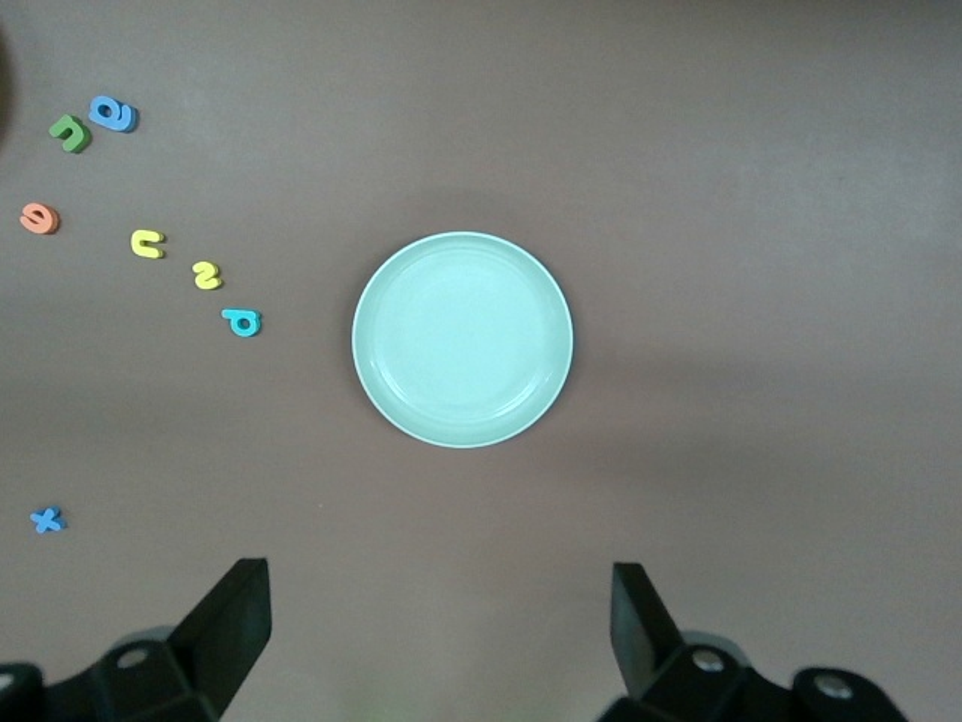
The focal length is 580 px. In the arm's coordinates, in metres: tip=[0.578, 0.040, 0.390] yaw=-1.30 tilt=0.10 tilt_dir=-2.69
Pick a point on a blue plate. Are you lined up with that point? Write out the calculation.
Blue plate: pixel (462, 345)
Going straight down, the gripper lands at: (461, 340)
Error right in the image ≈ 0.001 m
Error up in the image ≈ -0.005 m
Image right, in the arm's axes = (cos(yaw), sin(yaw)) = (cos(-1.30), sin(-1.30)) = (0.267, -0.964)
Image up, in the arm's axes = (-sin(yaw), cos(yaw)) = (0.964, 0.267)
Move = error right × image right + error up × image up = 0.001 × (0.267, -0.964) + (-0.005) × (0.964, 0.267) = (-0.005, -0.002) m
New position = tip + move = (0.578, 0.040) + (-0.005, -0.002) = (0.573, 0.038) m
Distance to move = √((-0.005)² + (-0.002)²) = 0.005 m
Lined up (within 0.02 m)? 0.005 < 0.02, so yes
